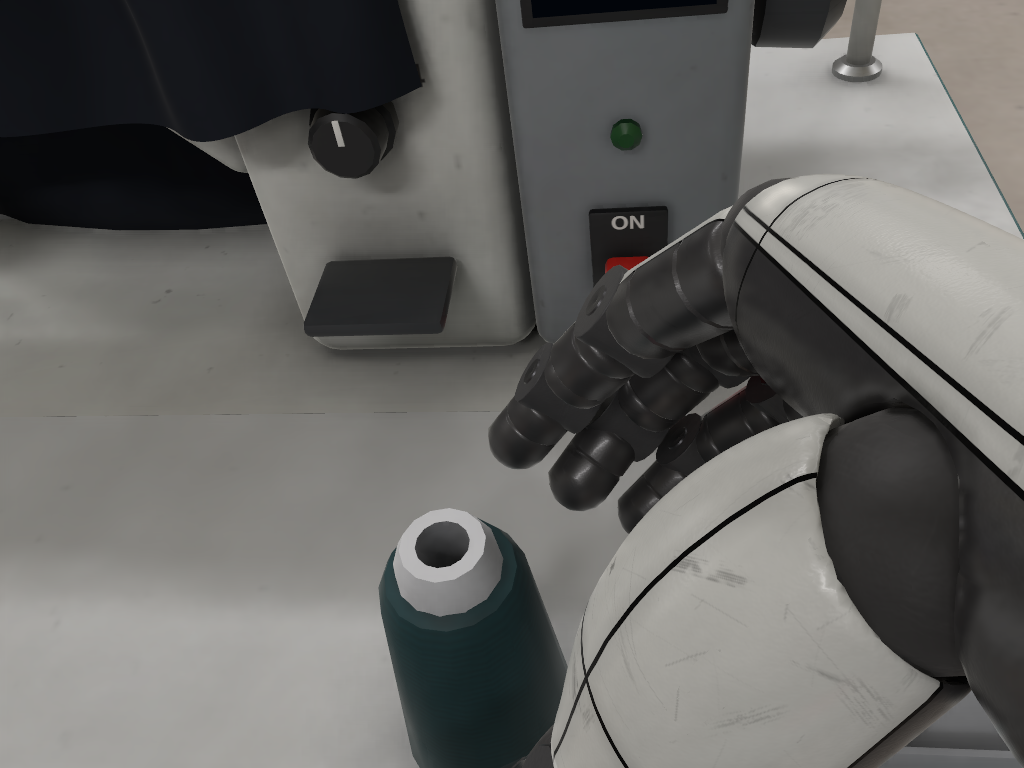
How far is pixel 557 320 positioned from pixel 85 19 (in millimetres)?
224

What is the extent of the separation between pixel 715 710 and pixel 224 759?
256mm

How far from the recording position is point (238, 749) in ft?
1.012

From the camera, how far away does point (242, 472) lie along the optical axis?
0.400 metres

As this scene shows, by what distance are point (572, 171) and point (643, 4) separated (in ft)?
0.231

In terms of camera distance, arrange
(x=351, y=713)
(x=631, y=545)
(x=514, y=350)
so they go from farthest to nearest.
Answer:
(x=514, y=350)
(x=351, y=713)
(x=631, y=545)

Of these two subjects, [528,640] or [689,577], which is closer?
[689,577]

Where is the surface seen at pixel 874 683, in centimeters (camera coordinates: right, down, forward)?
(4.0, 3.3, 9.6)

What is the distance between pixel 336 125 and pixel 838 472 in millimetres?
262

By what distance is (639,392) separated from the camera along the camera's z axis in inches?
10.10

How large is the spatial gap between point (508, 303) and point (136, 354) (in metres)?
0.211

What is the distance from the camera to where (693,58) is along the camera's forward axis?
308 mm

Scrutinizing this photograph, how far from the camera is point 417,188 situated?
1.195ft

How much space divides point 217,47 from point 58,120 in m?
0.091

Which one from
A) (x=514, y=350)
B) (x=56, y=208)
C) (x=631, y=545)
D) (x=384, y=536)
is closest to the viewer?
(x=631, y=545)

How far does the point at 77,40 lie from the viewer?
333 mm

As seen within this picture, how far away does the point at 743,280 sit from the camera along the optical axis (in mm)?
148

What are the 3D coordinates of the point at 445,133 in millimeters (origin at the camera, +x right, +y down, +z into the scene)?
(-26, -99, 345)

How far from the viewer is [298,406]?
0.426m

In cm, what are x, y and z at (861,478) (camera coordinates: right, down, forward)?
(3.9, 1.1, 9.8)

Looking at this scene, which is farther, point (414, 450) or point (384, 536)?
point (414, 450)

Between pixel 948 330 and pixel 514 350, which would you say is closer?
pixel 948 330

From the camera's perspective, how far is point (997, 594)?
0.084m
